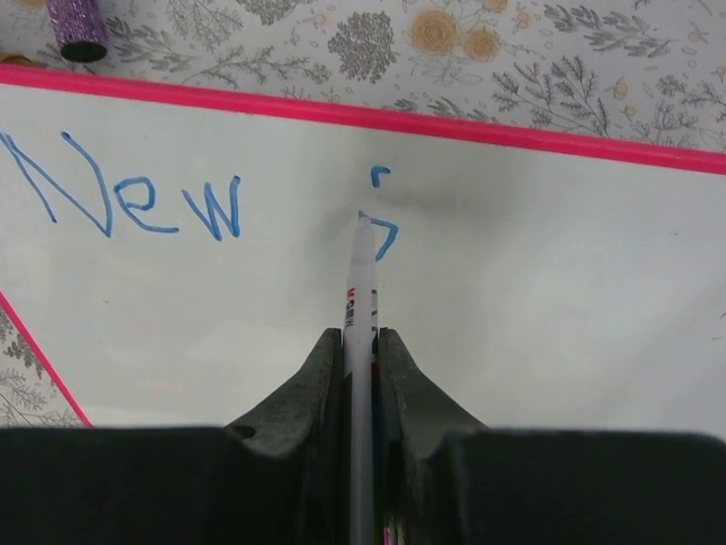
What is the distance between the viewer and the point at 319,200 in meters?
0.193

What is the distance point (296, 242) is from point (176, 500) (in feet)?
0.603

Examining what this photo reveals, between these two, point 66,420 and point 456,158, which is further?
point 66,420

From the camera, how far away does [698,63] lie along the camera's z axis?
39.9 cm

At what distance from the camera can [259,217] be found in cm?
20.4

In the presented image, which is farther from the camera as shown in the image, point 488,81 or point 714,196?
point 488,81

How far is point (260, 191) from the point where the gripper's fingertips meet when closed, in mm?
79

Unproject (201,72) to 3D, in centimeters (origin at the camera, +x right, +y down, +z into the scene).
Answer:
(-13.9, -17.2, 42.3)

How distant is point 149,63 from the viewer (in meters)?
0.426

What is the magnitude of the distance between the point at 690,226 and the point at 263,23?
0.375m

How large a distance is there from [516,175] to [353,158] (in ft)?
0.191

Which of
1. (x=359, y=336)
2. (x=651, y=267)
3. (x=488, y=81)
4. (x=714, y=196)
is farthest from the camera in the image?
(x=488, y=81)

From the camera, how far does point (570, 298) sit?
209 mm

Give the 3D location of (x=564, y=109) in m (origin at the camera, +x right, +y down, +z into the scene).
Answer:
(0.166, -0.134, 0.403)

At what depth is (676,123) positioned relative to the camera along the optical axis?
39.7cm

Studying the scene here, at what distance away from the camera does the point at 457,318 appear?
0.747ft

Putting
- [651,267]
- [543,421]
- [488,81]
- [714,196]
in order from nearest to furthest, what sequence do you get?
[714,196] < [651,267] < [543,421] < [488,81]

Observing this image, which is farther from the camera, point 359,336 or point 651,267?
point 651,267

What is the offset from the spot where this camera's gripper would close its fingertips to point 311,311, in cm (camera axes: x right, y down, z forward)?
(-2.4, -0.1, 9.1)

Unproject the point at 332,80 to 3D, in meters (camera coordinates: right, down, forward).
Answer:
(-0.025, -0.162, 0.416)

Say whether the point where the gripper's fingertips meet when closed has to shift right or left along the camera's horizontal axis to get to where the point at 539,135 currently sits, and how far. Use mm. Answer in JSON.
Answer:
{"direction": "right", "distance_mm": 59}

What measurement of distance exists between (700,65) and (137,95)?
1.427ft

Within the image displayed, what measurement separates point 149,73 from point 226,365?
0.944 ft

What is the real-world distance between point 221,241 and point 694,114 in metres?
0.396

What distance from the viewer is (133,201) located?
0.681 feet

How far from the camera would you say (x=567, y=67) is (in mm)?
405

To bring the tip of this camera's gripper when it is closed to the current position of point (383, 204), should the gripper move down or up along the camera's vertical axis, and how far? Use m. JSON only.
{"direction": "up", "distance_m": 0.046}
